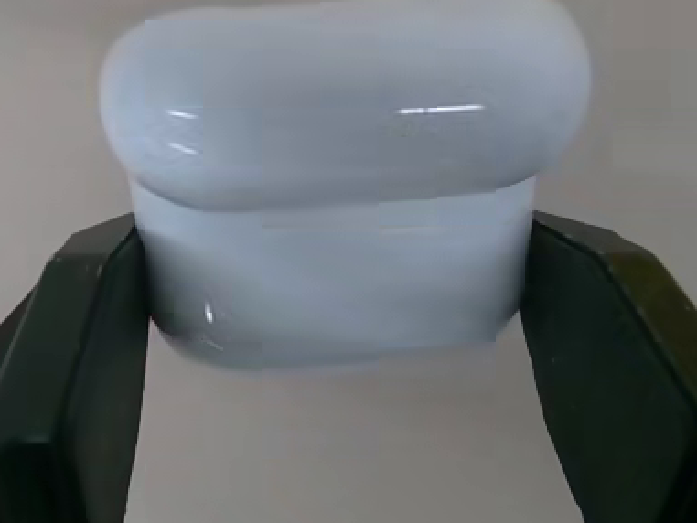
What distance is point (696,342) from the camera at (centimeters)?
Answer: Approx. 7.1 centimeters
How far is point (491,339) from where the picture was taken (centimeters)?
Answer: Approx. 9.3 centimeters
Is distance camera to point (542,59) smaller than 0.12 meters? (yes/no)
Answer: Yes
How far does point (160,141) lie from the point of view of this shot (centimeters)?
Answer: Approx. 7.1 centimeters
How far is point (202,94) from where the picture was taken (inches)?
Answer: Approx. 2.8 inches
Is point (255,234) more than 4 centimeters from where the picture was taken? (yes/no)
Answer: Yes
